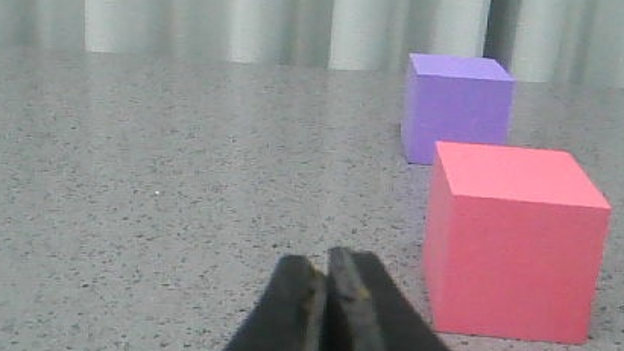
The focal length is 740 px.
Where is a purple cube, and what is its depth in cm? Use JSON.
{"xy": [456, 98], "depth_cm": 46.7}
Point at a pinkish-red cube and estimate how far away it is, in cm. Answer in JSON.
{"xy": [516, 213], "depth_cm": 28.1}
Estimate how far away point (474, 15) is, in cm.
69.6
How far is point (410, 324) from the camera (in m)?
0.094
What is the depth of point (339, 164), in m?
0.468
